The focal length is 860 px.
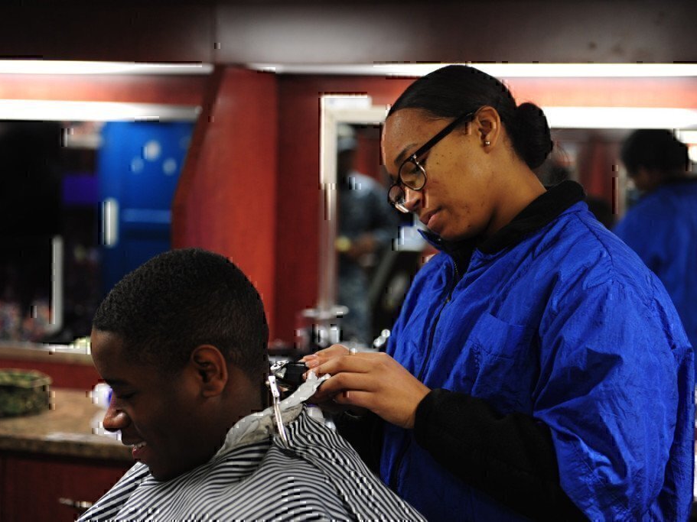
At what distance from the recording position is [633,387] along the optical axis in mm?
1324

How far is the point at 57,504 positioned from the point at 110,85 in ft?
6.38

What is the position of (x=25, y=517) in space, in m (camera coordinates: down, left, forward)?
(0.86, 1.08, 2.90)

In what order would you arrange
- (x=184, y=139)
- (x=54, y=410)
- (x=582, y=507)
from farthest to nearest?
(x=184, y=139), (x=54, y=410), (x=582, y=507)

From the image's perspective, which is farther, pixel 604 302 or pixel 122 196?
pixel 122 196

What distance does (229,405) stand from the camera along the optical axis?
1.44 meters

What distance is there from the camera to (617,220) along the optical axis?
3.58 meters

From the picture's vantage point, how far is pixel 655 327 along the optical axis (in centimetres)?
139

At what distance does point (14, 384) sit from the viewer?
313 centimetres

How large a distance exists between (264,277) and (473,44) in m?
1.37

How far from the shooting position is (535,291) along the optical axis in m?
1.47

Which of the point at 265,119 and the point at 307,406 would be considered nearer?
the point at 307,406

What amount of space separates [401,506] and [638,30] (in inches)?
82.9

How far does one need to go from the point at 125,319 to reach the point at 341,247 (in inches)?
101

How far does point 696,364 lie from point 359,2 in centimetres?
185

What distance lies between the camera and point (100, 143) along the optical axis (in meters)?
4.94

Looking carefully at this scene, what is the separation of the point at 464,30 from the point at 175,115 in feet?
4.89

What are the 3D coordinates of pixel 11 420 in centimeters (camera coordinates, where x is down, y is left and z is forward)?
(56, 118, 302)

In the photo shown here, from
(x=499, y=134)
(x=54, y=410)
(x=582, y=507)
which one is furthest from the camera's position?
(x=54, y=410)

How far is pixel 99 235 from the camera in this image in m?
5.25

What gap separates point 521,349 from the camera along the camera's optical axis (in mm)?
1463

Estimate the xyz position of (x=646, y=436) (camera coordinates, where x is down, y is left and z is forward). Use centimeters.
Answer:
(27, -46, 133)
